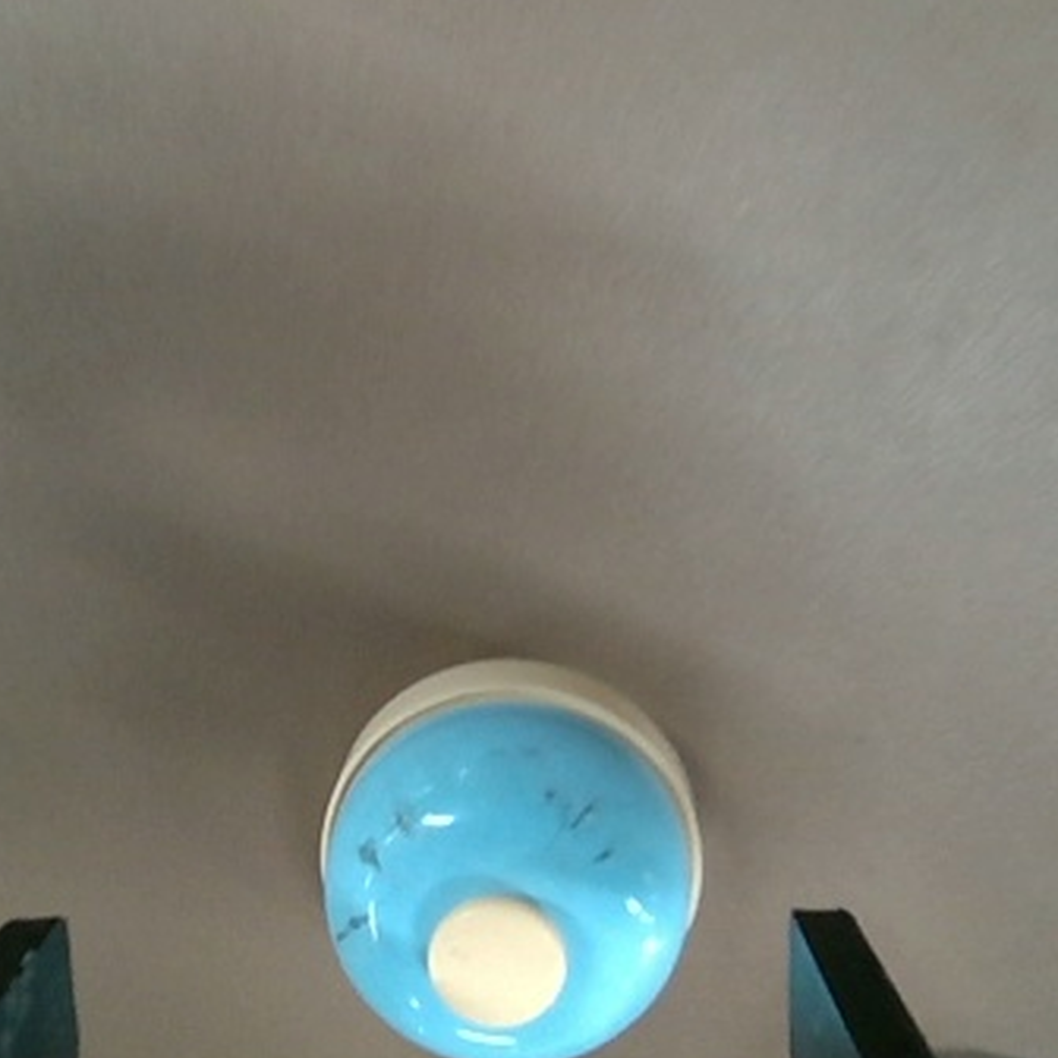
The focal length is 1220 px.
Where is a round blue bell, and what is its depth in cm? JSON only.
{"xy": [511, 864], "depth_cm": 17.3}
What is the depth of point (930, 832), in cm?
21.0
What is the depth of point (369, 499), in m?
0.204
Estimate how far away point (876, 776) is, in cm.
20.8
